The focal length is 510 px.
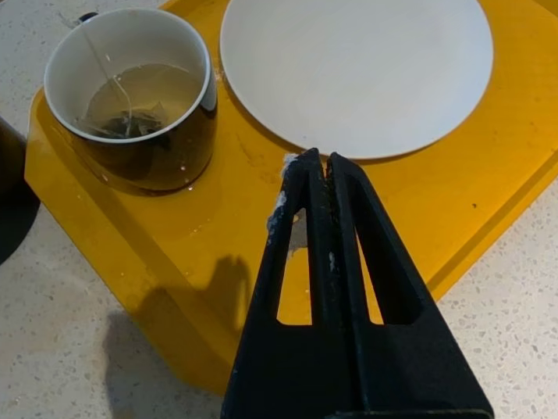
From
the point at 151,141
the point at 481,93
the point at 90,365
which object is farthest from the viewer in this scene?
the point at 481,93

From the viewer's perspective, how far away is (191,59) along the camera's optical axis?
0.29 meters

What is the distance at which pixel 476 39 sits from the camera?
1.234ft

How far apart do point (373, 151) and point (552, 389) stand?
7.07 inches

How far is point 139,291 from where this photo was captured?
0.967 feet

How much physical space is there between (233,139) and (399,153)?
4.55 inches

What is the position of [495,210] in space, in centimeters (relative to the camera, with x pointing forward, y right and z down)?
(34.0, 14.4, 0.0)

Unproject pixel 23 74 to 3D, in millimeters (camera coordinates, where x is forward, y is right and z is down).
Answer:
(377, -192, -101)

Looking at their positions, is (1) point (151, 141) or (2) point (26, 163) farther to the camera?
(2) point (26, 163)

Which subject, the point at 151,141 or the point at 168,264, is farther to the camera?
the point at 168,264

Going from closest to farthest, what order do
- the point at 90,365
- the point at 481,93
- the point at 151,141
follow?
1. the point at 151,141
2. the point at 90,365
3. the point at 481,93

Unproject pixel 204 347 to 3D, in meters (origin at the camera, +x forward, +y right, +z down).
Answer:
(0.284, -0.041, 0.075)

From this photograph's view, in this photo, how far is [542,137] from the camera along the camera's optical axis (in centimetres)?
36.2

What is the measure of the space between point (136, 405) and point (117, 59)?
20.2cm

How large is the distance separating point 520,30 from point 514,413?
0.28 meters

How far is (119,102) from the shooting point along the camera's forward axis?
0.995 feet

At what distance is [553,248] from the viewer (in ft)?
1.09

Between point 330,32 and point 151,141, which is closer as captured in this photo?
point 151,141

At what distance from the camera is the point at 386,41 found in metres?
0.39

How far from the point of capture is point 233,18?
15.14 inches

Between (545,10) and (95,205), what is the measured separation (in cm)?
37.6

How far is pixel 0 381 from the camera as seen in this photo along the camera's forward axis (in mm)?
298

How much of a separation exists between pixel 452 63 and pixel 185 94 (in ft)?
0.66
